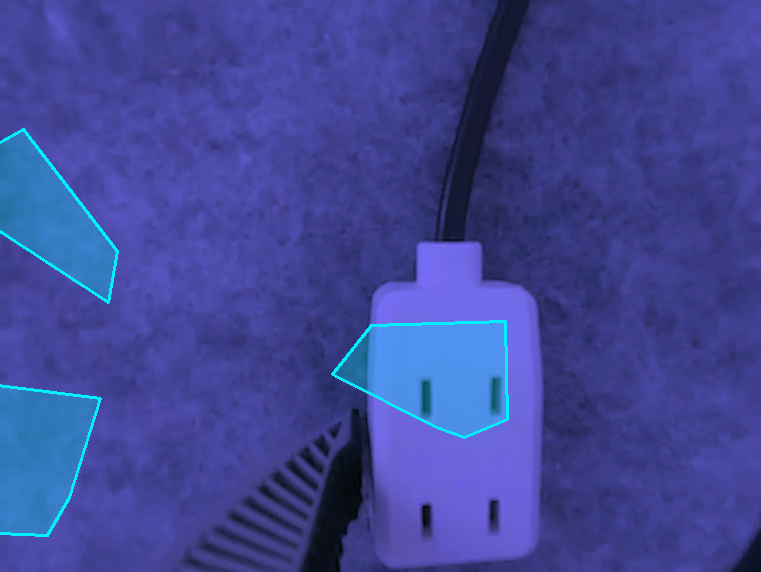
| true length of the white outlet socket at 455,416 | 2 inches |
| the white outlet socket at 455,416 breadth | 1 inch |
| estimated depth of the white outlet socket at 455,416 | 4 inches |
